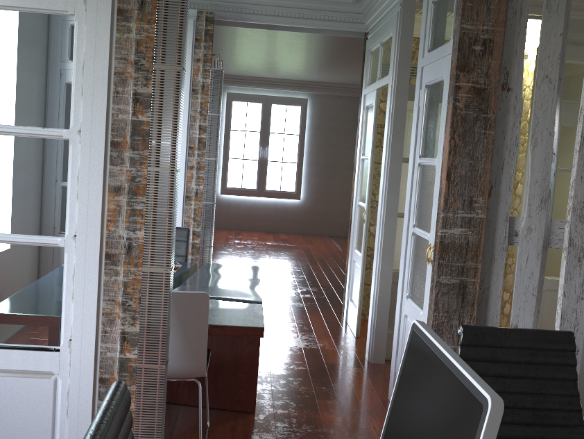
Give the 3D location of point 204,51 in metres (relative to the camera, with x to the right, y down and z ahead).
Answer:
(-0.77, -1.50, 5.41)

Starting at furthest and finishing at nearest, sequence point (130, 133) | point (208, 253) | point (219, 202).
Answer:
1. point (219, 202)
2. point (208, 253)
3. point (130, 133)

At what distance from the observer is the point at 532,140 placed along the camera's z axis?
2462 millimetres

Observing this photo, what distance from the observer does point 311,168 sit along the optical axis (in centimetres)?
1217

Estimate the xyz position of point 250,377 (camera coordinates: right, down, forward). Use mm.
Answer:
(-250, 953, 3739)

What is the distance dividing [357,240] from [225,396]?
7.92ft

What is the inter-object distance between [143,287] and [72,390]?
526mm

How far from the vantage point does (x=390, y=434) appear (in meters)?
1.44

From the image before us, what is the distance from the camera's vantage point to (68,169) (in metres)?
2.44

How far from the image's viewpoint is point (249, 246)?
1016cm

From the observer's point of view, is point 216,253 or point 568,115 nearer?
point 568,115

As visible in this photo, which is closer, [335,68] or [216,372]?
[216,372]

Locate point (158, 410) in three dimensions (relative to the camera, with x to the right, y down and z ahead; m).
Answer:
(-0.54, 0.77, 2.51)

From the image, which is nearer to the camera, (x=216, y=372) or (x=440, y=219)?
(x=440, y=219)

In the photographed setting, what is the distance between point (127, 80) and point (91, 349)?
1.09 meters

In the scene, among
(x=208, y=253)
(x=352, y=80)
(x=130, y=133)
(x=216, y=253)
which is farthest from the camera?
(x=352, y=80)

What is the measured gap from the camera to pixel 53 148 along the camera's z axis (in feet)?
7.94

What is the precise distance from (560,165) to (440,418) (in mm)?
7287

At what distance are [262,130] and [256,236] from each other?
209 centimetres

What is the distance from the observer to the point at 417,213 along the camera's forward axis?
3826 millimetres

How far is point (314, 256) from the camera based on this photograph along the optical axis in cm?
968

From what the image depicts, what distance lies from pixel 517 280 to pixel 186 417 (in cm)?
211

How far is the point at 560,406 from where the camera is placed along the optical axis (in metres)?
2.19
